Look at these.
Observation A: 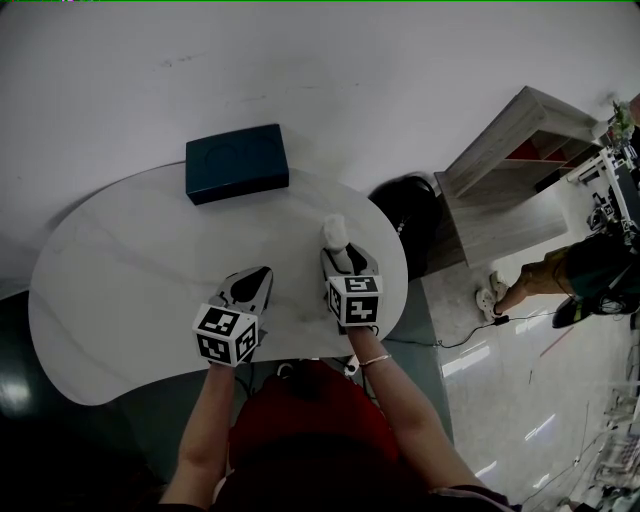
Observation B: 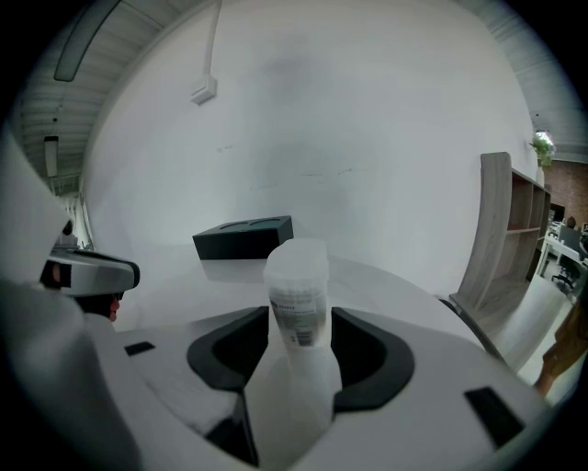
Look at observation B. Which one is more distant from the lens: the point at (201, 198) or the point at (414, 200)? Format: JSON {"value": "point at (201, 198)"}
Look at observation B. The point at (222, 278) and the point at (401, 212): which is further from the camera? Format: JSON {"value": "point at (401, 212)"}
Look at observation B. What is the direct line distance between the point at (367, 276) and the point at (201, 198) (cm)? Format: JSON {"value_cm": 54.7}
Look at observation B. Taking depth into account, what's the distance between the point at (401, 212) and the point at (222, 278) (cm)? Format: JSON {"value_cm": 49.8}
